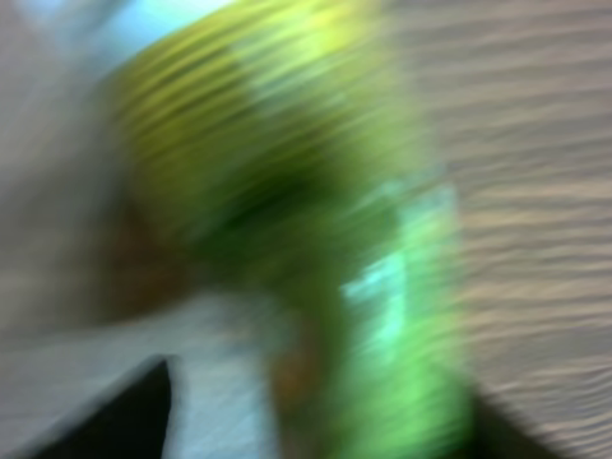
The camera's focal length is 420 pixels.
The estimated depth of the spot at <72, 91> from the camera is 102 mm.
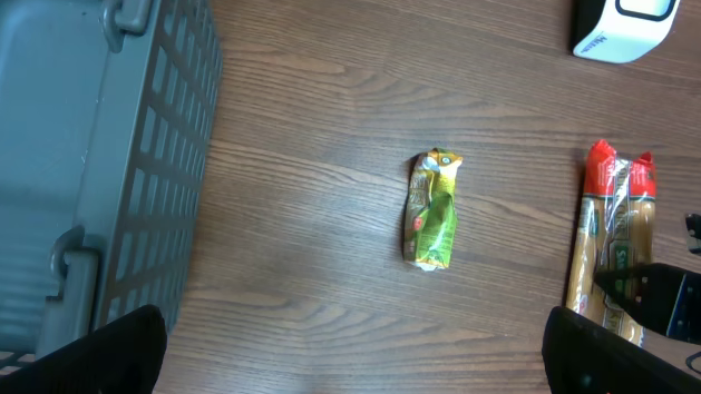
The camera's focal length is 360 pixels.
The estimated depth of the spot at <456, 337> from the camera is 430 mm.
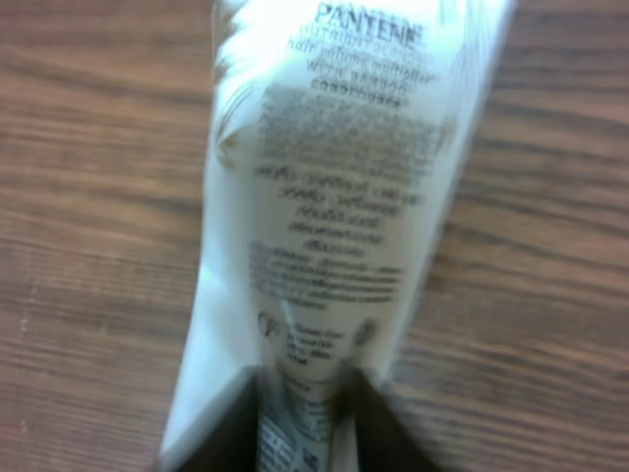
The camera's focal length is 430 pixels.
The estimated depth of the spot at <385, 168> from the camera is 111 mm.
